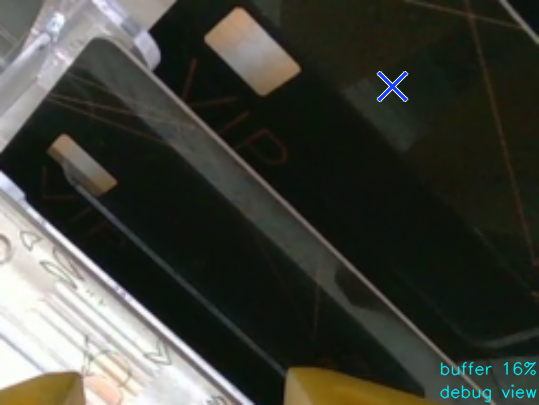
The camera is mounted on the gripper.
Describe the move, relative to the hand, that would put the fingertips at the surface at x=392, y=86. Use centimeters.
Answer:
Shift 2.3cm right, 4.7cm up and 0.1cm forward.
